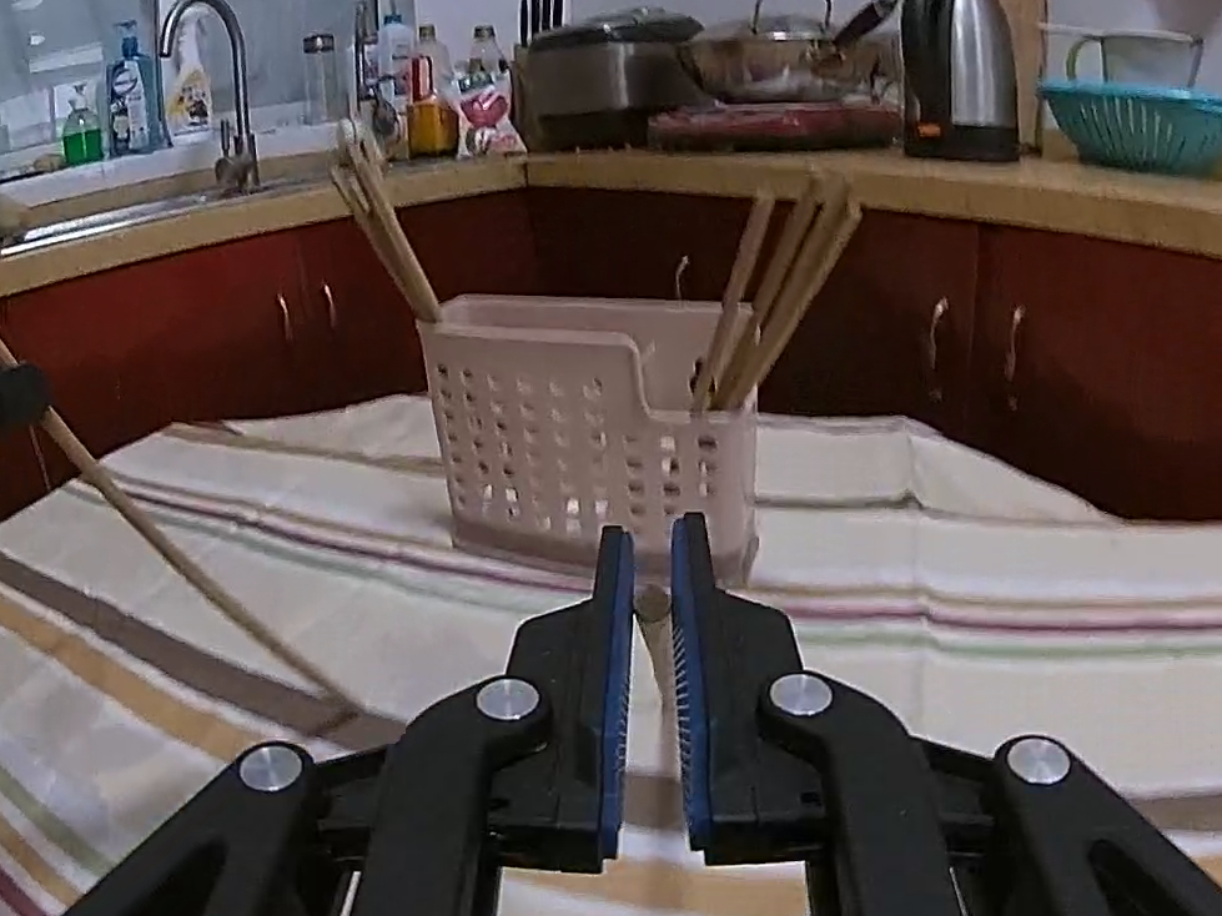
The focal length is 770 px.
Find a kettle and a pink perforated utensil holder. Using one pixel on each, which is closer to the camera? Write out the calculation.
Kettle: pixel (960, 87), depth ≈ 79.6 cm
Pink perforated utensil holder: pixel (558, 402), depth ≈ 39.6 cm
Compare the depths: 39.6 < 79.6
Answer: pink perforated utensil holder
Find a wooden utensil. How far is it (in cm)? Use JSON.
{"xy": [704, 386], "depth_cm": 37.4}
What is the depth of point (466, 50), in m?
1.44
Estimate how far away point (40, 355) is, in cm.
69.0
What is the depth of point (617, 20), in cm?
120.3
